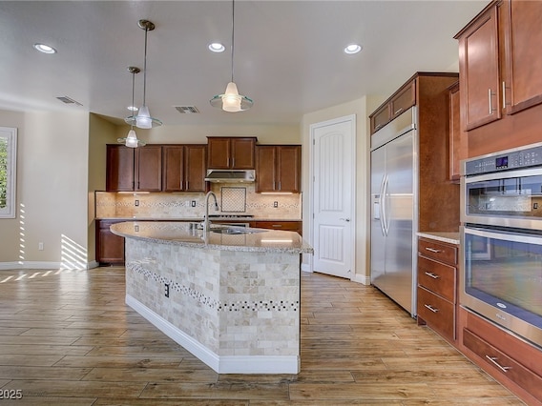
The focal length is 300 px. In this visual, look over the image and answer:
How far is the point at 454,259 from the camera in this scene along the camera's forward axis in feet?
7.33

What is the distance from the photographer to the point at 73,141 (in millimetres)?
5119

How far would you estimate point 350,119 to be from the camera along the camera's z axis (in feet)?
14.5

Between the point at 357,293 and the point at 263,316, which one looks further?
the point at 357,293

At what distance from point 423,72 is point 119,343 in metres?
3.56

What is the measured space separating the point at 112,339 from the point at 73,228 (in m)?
3.40

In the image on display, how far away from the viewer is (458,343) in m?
2.18

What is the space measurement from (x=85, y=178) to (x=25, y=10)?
10.3ft

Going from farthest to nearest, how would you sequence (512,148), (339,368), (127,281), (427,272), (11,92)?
(11,92) > (127,281) > (427,272) > (339,368) > (512,148)

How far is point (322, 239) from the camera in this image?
15.6 feet

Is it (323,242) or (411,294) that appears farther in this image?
(323,242)

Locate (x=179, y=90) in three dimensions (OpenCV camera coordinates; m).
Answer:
(-1.24, -1.54, 4.07)

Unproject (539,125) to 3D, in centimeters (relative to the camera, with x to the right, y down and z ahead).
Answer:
(140, -40, 154)

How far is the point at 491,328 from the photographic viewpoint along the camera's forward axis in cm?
182

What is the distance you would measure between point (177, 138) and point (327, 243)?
3550 millimetres

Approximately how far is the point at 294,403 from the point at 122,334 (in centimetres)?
163

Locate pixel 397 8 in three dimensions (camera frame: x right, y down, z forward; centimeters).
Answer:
(99, -153, 234)

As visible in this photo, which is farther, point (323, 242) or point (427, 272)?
point (323, 242)

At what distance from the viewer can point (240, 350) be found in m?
1.95

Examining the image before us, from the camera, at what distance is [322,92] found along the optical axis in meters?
4.13

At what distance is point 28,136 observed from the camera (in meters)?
5.10

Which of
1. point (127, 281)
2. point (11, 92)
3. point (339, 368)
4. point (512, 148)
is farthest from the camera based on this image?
point (11, 92)

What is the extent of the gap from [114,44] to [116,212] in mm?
3714
